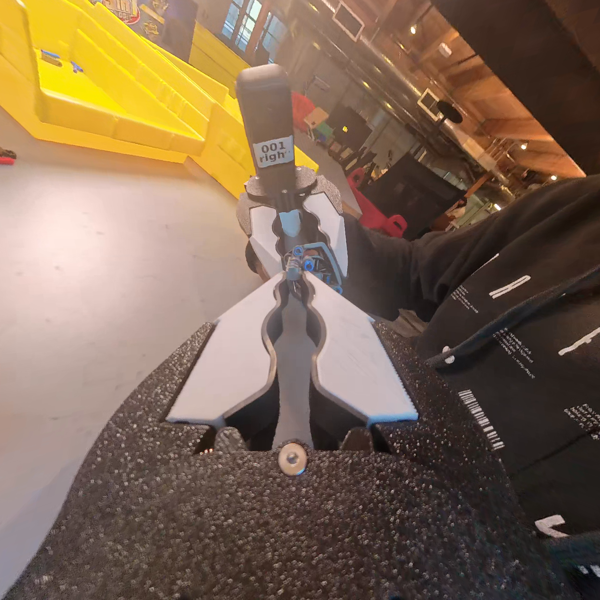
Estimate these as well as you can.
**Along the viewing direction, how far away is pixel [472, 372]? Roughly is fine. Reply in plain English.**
About 0.22 metres.

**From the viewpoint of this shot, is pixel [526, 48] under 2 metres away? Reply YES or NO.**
NO

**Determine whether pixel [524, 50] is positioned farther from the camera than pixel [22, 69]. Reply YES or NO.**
YES

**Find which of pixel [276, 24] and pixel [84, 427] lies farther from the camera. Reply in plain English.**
Pixel [276, 24] sits farther back.

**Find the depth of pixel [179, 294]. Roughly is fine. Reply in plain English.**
The camera is 0.22 metres from pixel [179, 294].

